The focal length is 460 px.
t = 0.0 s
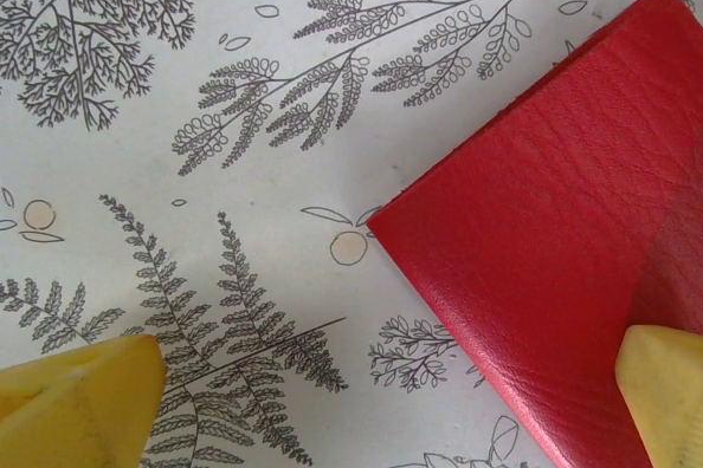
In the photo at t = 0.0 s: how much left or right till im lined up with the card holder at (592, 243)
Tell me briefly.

40 mm to the right.

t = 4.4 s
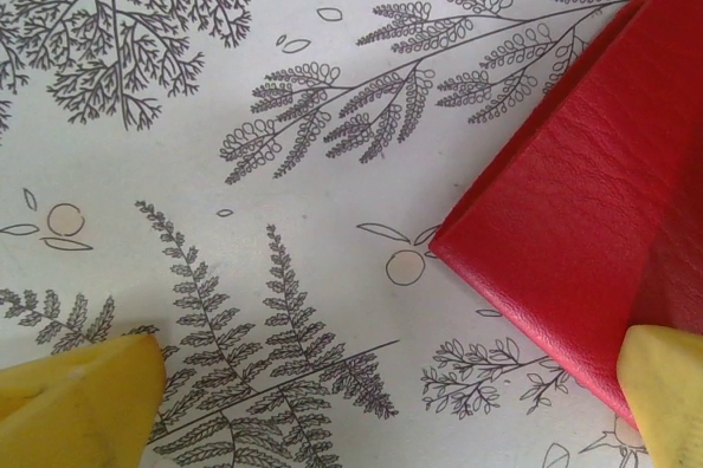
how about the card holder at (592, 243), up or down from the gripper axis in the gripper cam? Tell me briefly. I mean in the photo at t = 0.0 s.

Up, toward the card holder at (592, 243).

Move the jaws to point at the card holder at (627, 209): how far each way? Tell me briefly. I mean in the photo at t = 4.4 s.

Roughly 46 mm to the right and 28 mm up.

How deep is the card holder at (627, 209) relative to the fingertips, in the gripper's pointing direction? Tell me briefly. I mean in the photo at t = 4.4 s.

Close to 10 mm.

